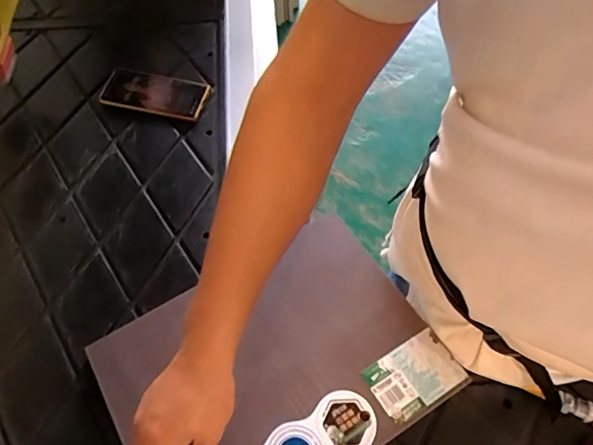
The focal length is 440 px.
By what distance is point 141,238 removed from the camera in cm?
58.4

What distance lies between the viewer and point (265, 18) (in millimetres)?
980

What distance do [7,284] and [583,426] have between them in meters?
0.700

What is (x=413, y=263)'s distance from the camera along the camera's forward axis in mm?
510

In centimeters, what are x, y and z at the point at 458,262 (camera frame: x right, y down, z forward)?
(13.5, 3.4, 36.8)

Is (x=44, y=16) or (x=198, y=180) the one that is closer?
(x=198, y=180)

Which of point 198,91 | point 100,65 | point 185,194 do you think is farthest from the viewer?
point 100,65

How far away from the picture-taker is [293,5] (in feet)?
6.803

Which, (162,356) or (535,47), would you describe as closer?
(535,47)

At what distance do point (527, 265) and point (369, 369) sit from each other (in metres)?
0.246

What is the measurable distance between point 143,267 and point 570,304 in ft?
1.548

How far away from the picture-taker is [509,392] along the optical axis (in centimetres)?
48.3

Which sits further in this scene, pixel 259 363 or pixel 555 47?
pixel 259 363

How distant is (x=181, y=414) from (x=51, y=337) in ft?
0.835

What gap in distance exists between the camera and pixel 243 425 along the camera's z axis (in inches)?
17.36

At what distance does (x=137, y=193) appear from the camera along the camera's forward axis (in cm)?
62.0

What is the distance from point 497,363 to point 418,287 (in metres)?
0.121

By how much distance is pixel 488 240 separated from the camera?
12.53 inches

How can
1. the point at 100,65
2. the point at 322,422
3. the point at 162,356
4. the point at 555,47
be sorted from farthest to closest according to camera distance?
the point at 100,65 > the point at 162,356 > the point at 322,422 > the point at 555,47

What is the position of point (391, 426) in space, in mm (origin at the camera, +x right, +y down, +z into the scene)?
(98, 213, 446)

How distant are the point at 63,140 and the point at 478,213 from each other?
60.7 centimetres

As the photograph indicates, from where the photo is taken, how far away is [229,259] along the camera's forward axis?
0.374 meters

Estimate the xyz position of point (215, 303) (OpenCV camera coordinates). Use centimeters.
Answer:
(-7.0, 7.1, 37.3)
